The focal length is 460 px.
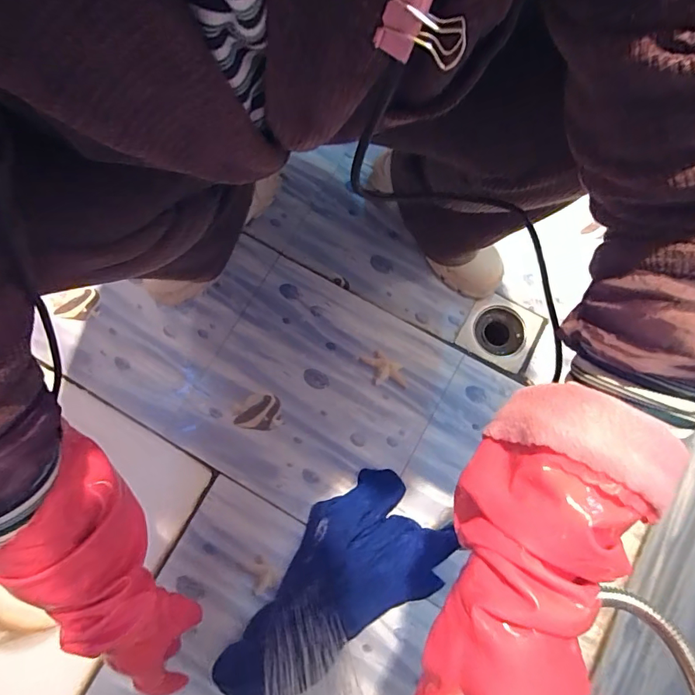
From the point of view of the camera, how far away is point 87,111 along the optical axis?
0.20 m

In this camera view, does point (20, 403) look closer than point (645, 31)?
No

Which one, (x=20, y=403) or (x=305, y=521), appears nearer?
(x=20, y=403)

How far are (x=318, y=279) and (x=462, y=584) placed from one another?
47.2cm

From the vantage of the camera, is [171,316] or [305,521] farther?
[171,316]

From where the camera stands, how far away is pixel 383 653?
0.54 m

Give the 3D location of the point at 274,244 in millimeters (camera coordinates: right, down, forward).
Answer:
(-106, -151, 669)

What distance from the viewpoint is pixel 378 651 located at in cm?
54.0

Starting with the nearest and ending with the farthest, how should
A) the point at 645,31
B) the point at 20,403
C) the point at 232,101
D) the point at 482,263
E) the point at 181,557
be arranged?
1. the point at 645,31
2. the point at 232,101
3. the point at 20,403
4. the point at 181,557
5. the point at 482,263

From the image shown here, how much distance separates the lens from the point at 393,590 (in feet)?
1.79

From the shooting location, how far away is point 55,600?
1.138ft

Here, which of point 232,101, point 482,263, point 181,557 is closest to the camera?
point 232,101

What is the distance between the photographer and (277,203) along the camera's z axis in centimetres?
68.2

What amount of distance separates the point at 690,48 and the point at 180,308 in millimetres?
599

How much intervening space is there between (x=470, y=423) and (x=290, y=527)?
0.27 meters

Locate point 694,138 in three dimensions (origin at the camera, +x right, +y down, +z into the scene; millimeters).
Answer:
(147, -88, 194)

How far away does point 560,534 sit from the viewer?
9.39 inches

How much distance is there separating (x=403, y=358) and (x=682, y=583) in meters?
0.39

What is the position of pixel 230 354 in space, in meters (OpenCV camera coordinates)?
(-0.162, 0.010, 0.634)

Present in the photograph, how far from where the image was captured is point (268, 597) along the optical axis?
1.834ft

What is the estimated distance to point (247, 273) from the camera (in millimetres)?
659

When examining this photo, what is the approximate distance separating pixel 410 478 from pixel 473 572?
0.33 m

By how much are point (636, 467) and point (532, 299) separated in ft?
1.54
